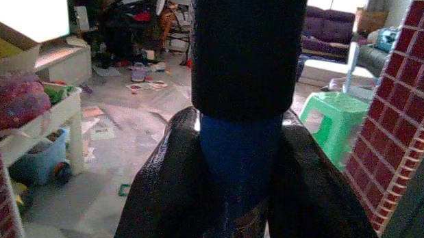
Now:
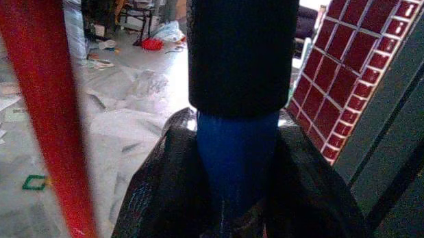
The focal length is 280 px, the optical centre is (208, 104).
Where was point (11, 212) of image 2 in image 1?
[115, 214]
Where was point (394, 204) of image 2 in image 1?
out of view
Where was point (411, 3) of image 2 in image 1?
out of view
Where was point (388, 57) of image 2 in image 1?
out of view
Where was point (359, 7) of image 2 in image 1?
out of view
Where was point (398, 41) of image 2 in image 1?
out of view
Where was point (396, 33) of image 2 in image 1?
out of view
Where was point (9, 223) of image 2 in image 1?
[116, 223]
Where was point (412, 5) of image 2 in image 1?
out of view
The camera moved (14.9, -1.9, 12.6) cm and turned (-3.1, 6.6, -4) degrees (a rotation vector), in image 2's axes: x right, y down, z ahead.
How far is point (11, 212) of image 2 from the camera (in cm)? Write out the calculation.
Match in image 1: (115, 214)
Lens distortion: small
Corrected for the turn = (115, 214) rotated by (3.1, -6.6, 4) degrees = (73, 194)
Parallax in x = 73 − 11 = 62 px
Pixels from centre = 73 − 208 = -135 px
Depth = (focal length × move right − pixels from centre × move ahead) ÷ parallax = (280 × 14.9 − (-135) × 12.6) ÷ 62 = (4172 − (-1701)) ÷ 62 = 5873 ÷ 62 = 94.7 cm
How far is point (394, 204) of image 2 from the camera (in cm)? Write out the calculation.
Match in image 1: out of view, so can't triangulate
Depth ≈ 40.8 cm
